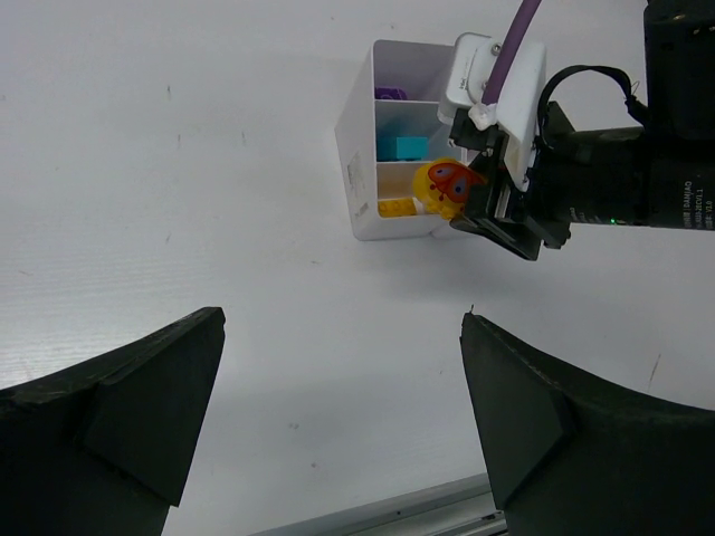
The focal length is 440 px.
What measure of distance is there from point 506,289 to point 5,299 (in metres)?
0.499

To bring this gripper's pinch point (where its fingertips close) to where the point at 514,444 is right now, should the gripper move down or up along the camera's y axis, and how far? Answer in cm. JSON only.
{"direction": "down", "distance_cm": 2.2}

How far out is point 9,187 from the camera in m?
0.380

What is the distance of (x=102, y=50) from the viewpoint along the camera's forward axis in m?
0.435

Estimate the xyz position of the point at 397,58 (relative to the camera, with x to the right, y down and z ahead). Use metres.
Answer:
(0.037, -0.200, 0.409)

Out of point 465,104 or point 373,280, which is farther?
point 373,280

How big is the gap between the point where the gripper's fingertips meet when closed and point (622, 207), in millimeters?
185

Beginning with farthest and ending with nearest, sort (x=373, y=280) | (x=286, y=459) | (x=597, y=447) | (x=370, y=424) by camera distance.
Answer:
(x=373, y=280), (x=370, y=424), (x=286, y=459), (x=597, y=447)

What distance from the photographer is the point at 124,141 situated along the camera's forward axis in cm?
42.2

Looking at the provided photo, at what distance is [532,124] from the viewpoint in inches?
9.22

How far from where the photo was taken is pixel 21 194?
38.2 centimetres

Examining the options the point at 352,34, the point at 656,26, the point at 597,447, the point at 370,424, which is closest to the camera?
the point at 597,447

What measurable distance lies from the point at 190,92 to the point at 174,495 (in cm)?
44.1

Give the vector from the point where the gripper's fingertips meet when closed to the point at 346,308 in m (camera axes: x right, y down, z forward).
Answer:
(-0.005, 0.021, 0.305)

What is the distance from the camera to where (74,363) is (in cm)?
36.5

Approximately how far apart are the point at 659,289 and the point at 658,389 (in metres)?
0.139

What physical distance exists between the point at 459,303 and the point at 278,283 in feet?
0.675

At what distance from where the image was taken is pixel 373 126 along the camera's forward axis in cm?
39.1

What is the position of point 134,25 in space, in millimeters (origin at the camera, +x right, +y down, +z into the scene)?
(-233, -258, 453)

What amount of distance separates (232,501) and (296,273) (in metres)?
0.215

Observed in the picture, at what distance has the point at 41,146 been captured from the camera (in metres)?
0.397

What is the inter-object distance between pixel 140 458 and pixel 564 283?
559 millimetres

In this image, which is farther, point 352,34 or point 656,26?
point 352,34

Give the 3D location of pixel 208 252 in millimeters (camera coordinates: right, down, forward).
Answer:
(-144, -18, 422)

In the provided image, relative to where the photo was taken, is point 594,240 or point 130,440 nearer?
point 130,440

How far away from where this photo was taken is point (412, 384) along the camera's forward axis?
1.501 ft

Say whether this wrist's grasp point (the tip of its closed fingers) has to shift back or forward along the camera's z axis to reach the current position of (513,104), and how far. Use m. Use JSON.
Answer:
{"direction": "forward", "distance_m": 0.065}
